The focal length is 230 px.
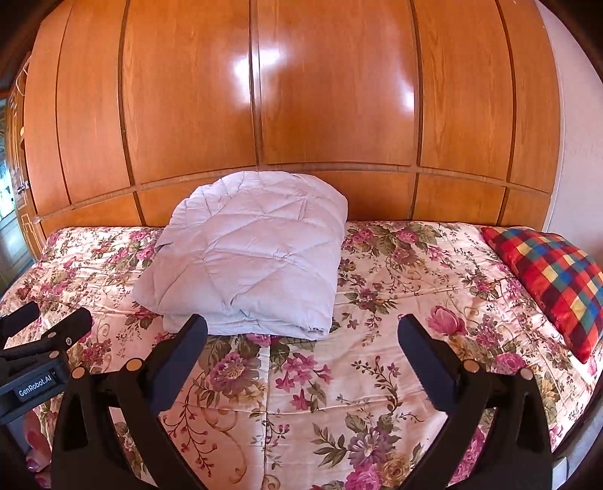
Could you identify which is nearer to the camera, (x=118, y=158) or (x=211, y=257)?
(x=211, y=257)

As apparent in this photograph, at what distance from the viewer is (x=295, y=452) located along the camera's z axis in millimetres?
149

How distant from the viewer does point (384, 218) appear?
1.892ft

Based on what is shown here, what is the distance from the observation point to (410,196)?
0.542 m

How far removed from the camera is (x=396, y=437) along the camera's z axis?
150 millimetres

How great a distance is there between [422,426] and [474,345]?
13.6cm

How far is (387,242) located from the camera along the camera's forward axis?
442 mm

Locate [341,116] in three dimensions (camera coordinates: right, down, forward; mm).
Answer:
(87, -297, 446)

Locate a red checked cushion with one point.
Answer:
[554, 279]

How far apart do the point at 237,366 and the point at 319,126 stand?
477 mm

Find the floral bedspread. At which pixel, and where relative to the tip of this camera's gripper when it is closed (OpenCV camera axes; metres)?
(377, 377), offset (0.078, 0.096, 0.081)

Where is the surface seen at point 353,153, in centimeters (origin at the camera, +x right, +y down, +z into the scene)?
(11.9, -22.4, 49.2)

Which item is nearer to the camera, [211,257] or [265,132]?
[211,257]

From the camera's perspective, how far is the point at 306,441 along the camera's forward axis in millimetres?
159

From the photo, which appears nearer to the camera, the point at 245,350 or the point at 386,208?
the point at 245,350

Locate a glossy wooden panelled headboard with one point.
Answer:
(302, 113)

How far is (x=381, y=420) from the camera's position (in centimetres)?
16.8

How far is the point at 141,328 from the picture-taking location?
0.278 meters

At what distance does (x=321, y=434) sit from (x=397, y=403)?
8.0 cm

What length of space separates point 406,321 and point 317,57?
0.526m
